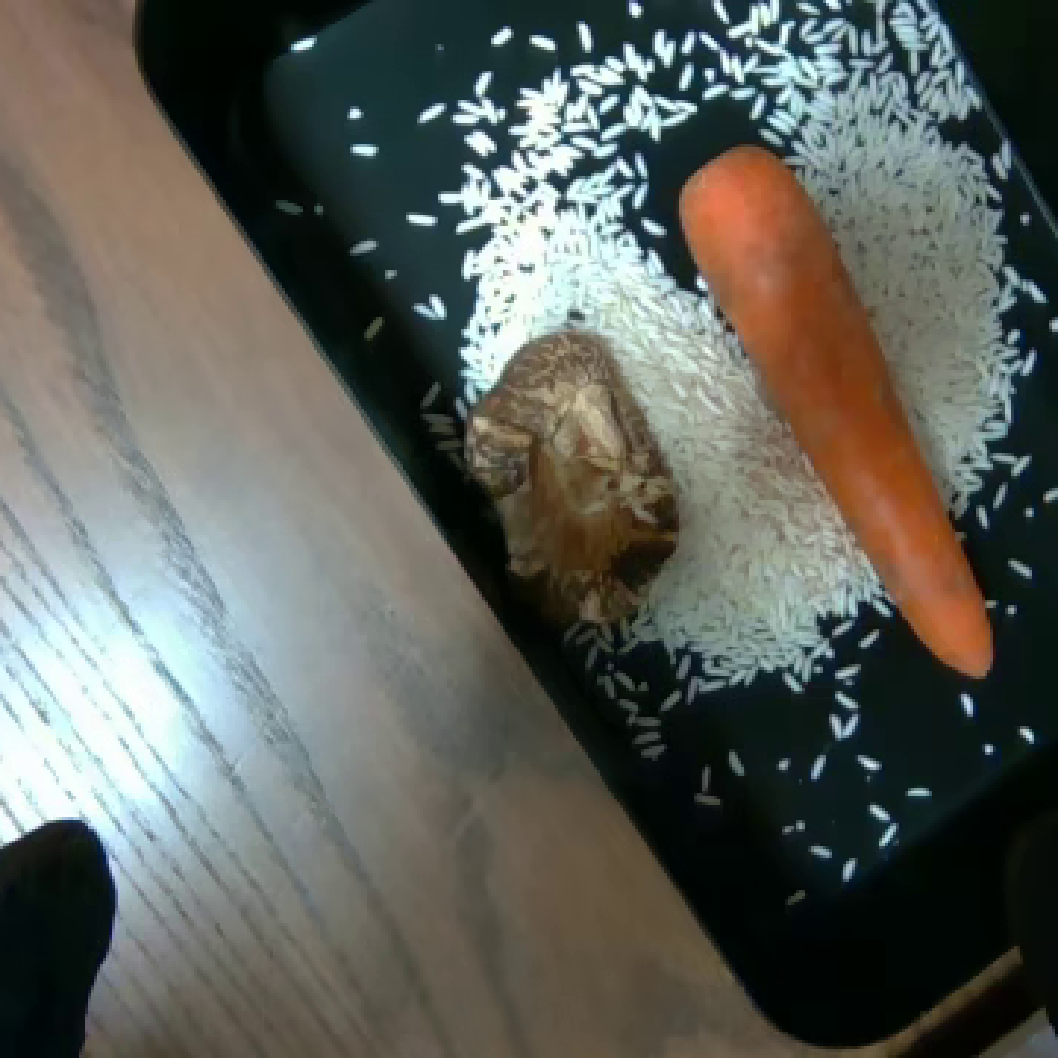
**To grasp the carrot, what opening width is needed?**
Approx. 2.4 centimeters.

